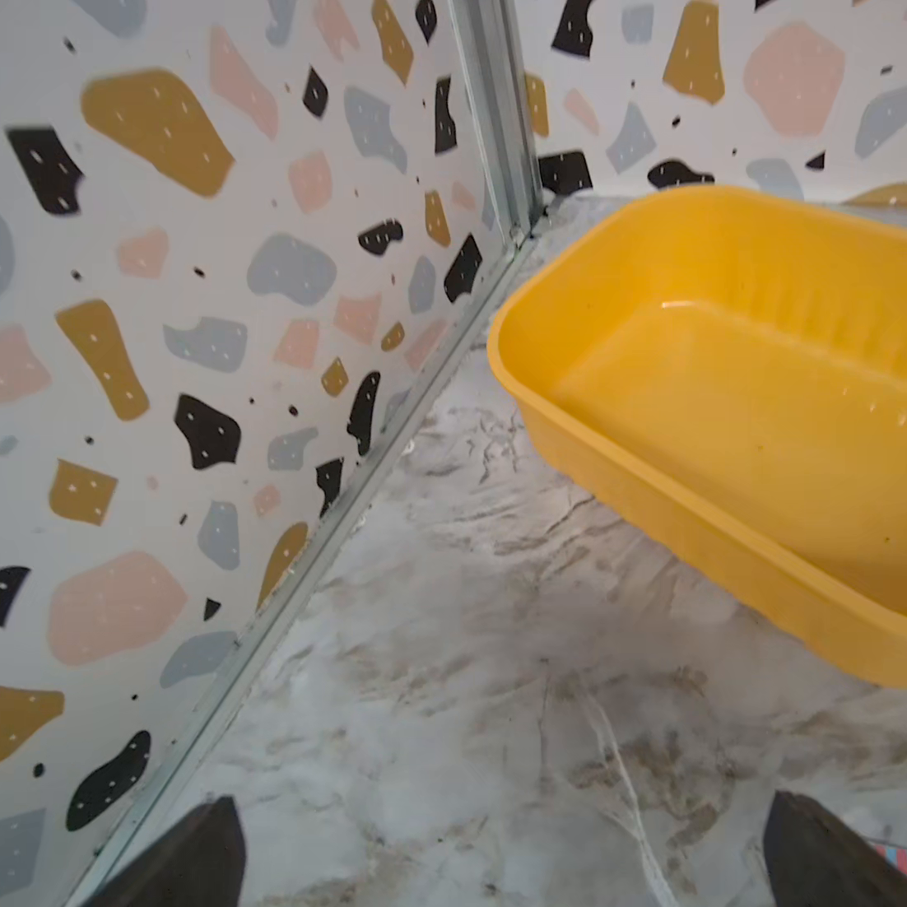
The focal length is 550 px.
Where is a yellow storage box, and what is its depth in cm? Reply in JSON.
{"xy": [837, 446], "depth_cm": 26.4}
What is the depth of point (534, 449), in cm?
31.2
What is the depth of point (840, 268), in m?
0.261
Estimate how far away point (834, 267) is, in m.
0.262
